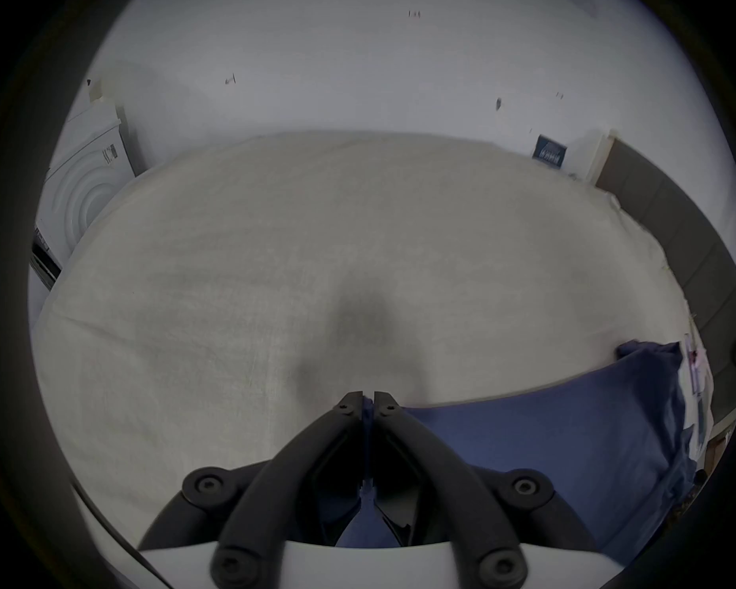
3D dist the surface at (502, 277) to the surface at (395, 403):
18.0 centimeters
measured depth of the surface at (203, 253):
21.2 centimeters
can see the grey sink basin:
nope
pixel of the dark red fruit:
can't see any dark red fruit
